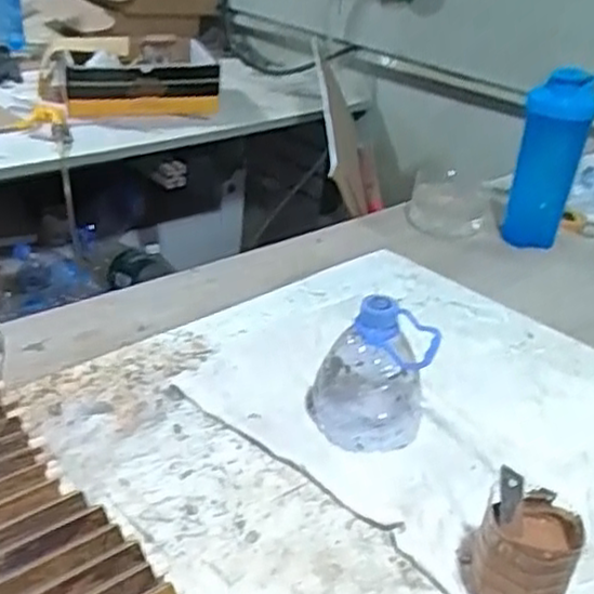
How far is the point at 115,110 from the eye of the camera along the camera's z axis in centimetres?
152.2

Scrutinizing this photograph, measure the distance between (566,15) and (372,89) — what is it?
37.2cm

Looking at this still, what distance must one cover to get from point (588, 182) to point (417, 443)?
62.7cm

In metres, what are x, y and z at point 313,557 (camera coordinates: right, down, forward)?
(0.012, 0.193, 0.570)

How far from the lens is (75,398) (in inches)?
28.02

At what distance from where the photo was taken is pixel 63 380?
0.738 metres

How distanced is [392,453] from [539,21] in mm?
1040

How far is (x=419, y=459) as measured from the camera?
674 mm

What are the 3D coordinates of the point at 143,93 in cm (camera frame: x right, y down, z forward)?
(-30.4, -40.0, 154.9)

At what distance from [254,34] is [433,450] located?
1.231 meters

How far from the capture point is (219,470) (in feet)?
2.105

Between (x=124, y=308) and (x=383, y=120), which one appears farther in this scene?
(x=383, y=120)

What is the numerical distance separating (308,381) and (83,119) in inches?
38.27

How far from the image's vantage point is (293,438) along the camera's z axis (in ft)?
2.252

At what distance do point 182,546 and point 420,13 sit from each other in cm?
118.3

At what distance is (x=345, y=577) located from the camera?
0.559 metres

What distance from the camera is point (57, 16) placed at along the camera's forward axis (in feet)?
6.895

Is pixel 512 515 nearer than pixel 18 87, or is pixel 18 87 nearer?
pixel 512 515

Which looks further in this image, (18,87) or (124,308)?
(18,87)

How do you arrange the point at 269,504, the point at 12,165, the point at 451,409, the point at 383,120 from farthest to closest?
the point at 383,120, the point at 12,165, the point at 451,409, the point at 269,504

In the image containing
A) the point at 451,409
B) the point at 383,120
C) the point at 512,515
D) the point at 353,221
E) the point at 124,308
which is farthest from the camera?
the point at 383,120

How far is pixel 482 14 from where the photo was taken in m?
1.444

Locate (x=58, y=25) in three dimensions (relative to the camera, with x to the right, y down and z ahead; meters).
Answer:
(-0.631, -0.718, 2.076)
